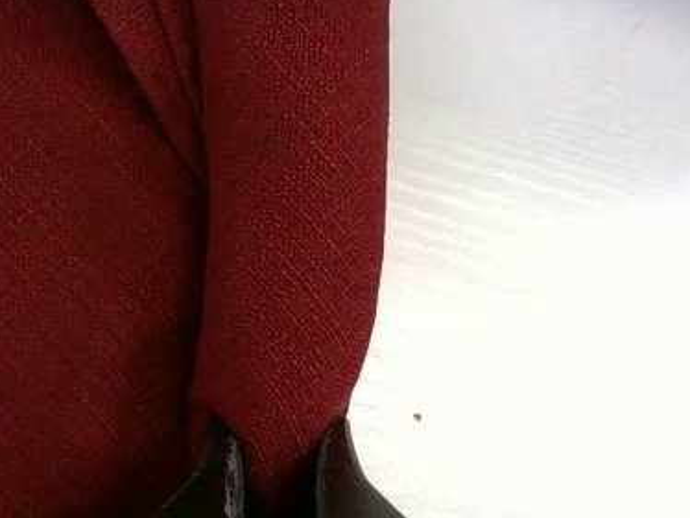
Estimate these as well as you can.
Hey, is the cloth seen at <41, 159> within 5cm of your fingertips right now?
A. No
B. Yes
A
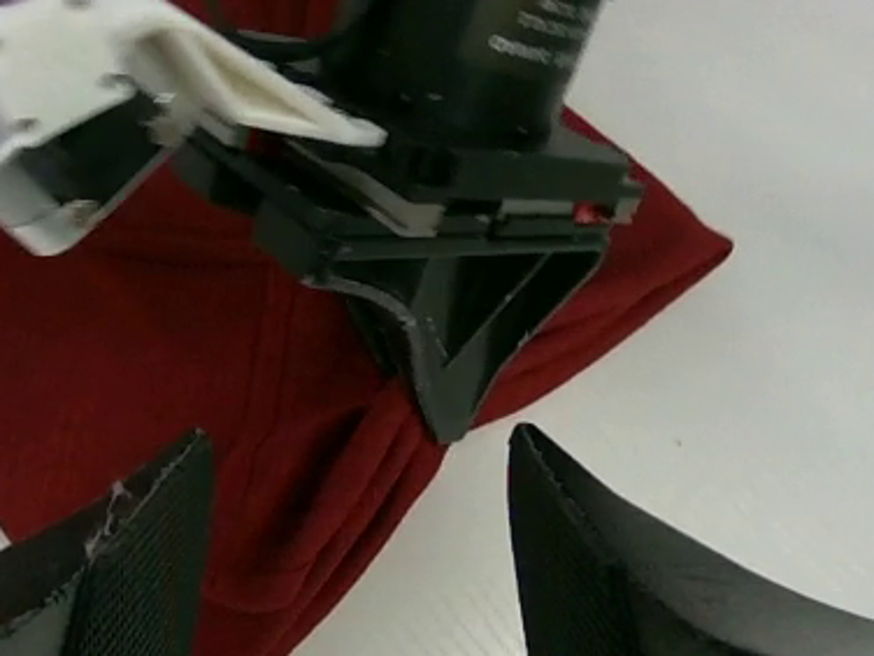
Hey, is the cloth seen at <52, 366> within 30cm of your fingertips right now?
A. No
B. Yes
B
